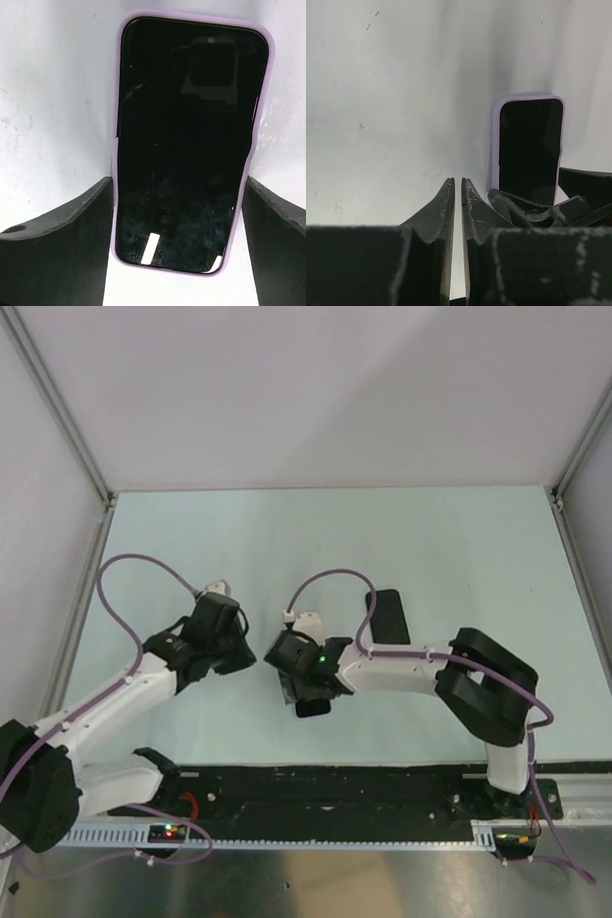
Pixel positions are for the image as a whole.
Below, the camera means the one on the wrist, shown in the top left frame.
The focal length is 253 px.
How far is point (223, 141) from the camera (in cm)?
14.1
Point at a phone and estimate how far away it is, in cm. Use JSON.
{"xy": [185, 141], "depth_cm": 14.1}
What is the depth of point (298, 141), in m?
0.144
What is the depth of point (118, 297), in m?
0.189
